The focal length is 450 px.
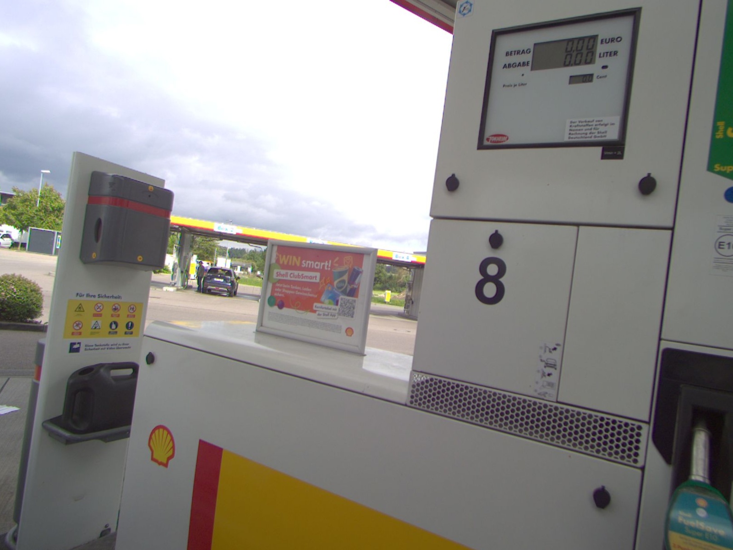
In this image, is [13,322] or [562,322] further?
[562,322]

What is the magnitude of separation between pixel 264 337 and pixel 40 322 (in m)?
5.18

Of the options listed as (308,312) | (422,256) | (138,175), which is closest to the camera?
(138,175)

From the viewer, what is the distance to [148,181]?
2227 millimetres

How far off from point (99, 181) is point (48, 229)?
5245cm

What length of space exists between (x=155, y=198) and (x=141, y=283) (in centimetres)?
43

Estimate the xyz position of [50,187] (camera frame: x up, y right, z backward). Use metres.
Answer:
(9.08, -34.17, -49.72)

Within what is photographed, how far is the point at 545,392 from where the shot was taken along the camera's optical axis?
926 centimetres

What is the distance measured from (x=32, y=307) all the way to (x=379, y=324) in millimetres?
15577

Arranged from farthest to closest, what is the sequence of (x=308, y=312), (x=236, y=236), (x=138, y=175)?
(x=236, y=236), (x=308, y=312), (x=138, y=175)

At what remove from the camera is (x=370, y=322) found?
22217 mm

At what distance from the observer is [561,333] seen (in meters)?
27.3

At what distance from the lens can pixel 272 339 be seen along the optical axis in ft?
40.1

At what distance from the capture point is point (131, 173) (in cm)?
216

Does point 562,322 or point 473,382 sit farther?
point 562,322

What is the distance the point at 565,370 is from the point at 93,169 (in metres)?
15.2

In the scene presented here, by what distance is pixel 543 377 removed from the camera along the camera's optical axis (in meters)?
10.5

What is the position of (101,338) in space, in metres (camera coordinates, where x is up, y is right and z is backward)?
(-1.10, -4.74, -8.16)

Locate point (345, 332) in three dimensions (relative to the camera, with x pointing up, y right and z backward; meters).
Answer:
(-2.03, -0.77, -16.53)

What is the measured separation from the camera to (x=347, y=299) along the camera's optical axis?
27069mm

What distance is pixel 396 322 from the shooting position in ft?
78.7

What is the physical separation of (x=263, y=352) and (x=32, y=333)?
12.8ft

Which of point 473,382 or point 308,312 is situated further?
point 308,312
